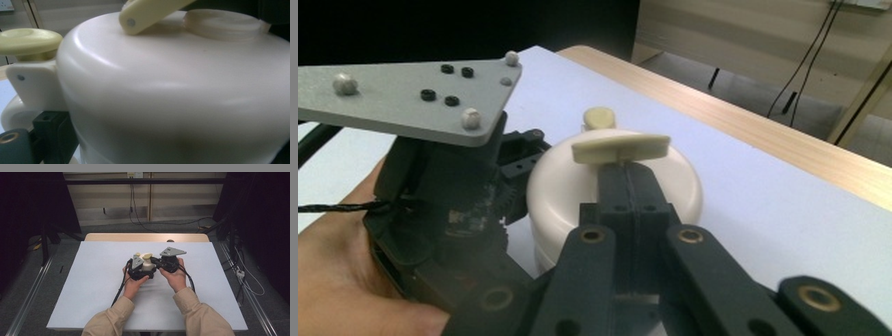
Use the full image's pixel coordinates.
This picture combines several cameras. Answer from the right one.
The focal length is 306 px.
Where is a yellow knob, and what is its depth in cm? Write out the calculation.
Pixel: (600, 118)
Opposite edges: (584, 118), (615, 118)
Span in pixels = 615 - 584 = 31 px
Actual span: about 1.8 cm
Depth = focal length * actual span / span in pixels = 306 * 1.8 / 31 = 17.8 cm
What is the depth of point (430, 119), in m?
0.086
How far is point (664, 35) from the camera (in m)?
1.493
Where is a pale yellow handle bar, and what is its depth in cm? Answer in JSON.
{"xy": [620, 147], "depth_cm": 10.2}
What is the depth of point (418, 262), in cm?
10.8
